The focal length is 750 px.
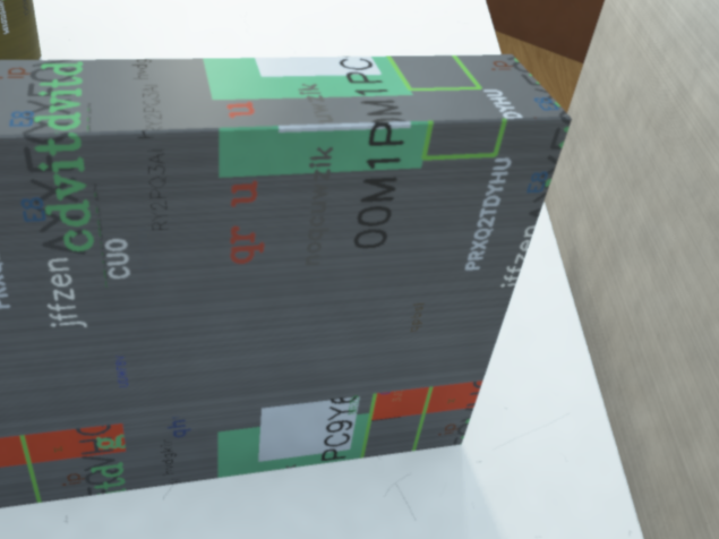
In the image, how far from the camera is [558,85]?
106.37 inches

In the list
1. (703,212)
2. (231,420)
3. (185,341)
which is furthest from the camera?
(703,212)

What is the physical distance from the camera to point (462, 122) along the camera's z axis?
10.83 inches

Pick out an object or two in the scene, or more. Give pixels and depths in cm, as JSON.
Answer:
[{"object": "box", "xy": [186, 266], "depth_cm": 28.5}]

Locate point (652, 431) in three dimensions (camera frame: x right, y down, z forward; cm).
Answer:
(29.0, 16.1, 76.3)

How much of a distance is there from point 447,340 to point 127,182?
0.169 meters

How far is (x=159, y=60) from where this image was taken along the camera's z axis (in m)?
0.284

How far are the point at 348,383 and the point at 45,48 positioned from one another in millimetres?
544

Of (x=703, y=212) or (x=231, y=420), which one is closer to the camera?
(x=231, y=420)

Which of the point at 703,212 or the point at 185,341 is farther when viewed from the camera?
the point at 703,212

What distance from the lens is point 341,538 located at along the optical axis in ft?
1.198

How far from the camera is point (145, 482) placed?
0.367 m

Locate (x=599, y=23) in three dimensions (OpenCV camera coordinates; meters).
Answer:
(0.327, -0.337, 1.036)

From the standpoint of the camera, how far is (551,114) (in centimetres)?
28.6

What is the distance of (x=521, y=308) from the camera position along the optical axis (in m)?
0.510

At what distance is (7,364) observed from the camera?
0.294 m

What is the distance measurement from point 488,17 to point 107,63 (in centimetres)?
71.8

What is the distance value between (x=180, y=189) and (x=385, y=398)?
16.2 centimetres
